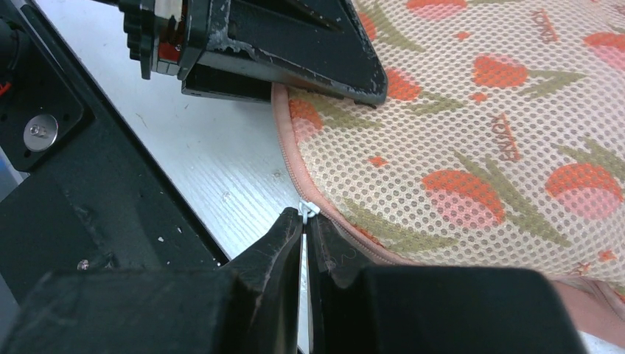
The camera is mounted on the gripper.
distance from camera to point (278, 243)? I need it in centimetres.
9.9
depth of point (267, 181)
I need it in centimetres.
21.2
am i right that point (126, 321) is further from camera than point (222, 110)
No
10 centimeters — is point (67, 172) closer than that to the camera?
No
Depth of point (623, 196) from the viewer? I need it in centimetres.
12.4
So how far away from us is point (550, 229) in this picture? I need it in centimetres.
11.9
